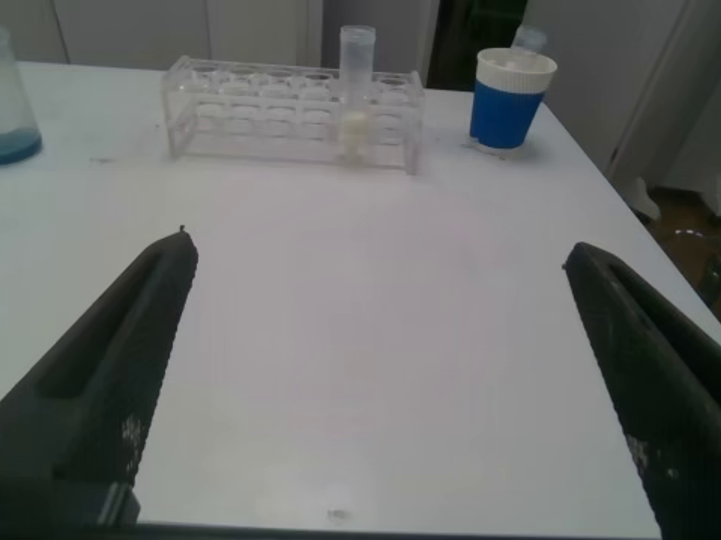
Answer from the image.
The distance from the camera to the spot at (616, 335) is 9.6 centimeters.
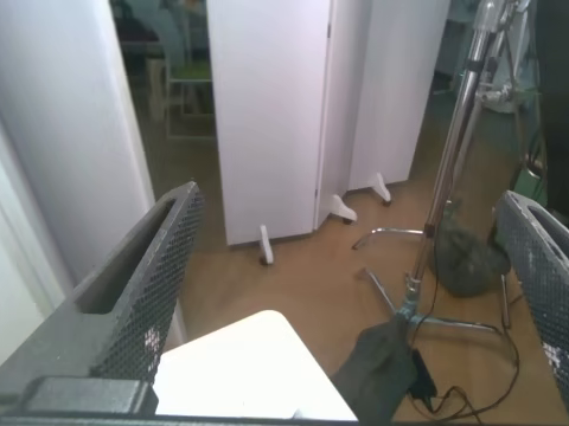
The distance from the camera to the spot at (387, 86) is 178.7 centimeters.
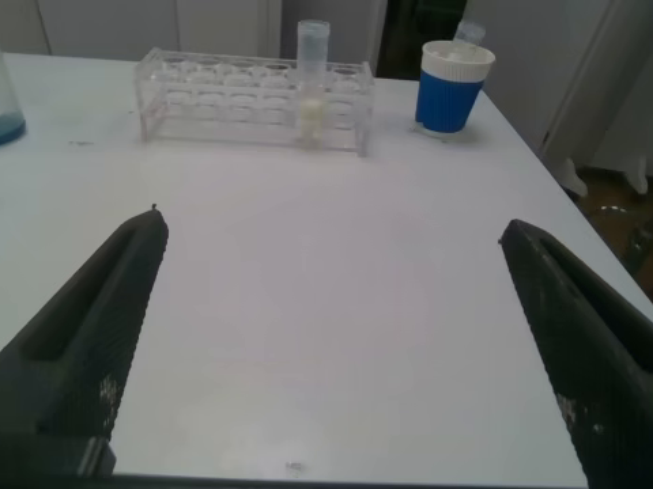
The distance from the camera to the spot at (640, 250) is 108.5 centimeters.
